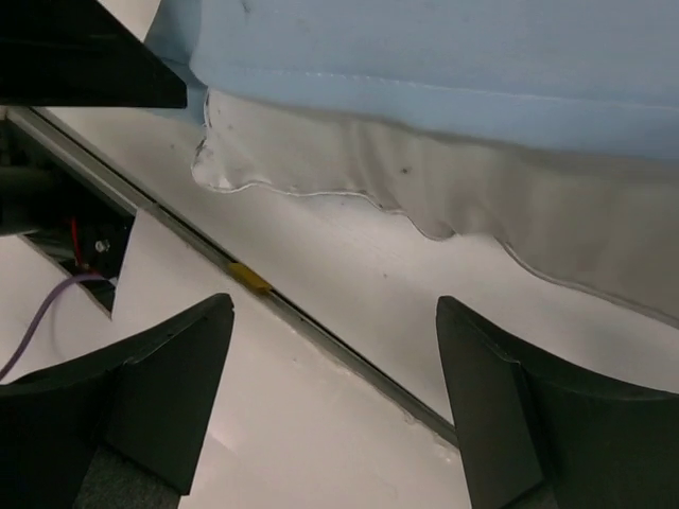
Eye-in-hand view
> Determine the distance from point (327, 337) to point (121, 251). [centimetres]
20.9 centimetres.
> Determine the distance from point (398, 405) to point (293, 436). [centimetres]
9.9 centimetres.
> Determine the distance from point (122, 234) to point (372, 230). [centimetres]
23.6 centimetres.
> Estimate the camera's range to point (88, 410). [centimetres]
6.8 centimetres.
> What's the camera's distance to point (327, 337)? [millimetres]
305 millimetres.
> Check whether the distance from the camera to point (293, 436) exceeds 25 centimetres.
Yes.
